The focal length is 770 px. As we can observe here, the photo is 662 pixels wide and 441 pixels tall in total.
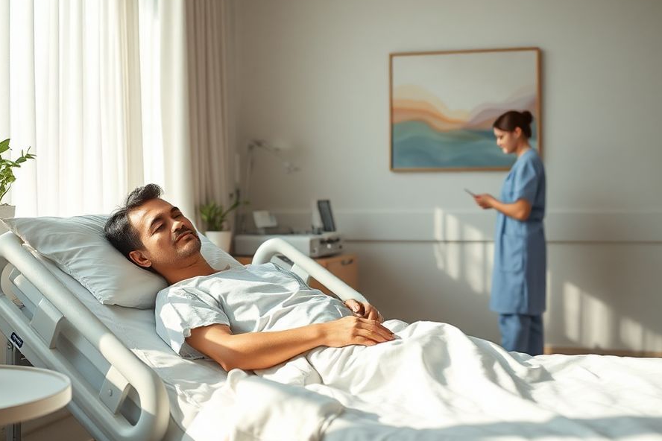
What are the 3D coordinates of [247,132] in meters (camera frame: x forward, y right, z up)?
(4.97, -0.54, 0.57)

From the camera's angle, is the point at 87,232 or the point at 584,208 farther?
the point at 584,208

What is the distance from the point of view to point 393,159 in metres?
4.73

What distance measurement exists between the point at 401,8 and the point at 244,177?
1.44 metres

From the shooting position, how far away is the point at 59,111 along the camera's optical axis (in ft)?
9.46

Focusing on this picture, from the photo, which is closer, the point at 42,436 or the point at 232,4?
the point at 42,436

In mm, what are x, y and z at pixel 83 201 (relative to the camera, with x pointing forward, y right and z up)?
(3023, -980, 75)

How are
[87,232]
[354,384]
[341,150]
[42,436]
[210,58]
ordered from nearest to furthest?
[354,384], [87,232], [42,436], [210,58], [341,150]

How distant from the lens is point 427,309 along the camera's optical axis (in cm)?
474

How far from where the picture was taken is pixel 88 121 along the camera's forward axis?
309cm

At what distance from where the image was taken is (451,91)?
465cm

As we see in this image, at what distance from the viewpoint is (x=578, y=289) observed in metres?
4.56

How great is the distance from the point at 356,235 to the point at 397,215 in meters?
0.29

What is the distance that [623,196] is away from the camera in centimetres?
452

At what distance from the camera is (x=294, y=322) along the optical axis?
6.81ft

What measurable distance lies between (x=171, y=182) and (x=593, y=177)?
246cm

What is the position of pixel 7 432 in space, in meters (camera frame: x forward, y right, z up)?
(2.03, -0.87, -0.57)

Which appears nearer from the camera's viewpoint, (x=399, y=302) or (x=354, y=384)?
(x=354, y=384)

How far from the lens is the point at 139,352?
73.8 inches

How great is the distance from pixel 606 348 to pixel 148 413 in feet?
11.8

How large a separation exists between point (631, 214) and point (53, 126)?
3.25m

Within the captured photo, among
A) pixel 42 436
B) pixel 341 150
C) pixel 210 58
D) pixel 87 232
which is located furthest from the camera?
pixel 341 150

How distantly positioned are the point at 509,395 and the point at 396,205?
10.5ft
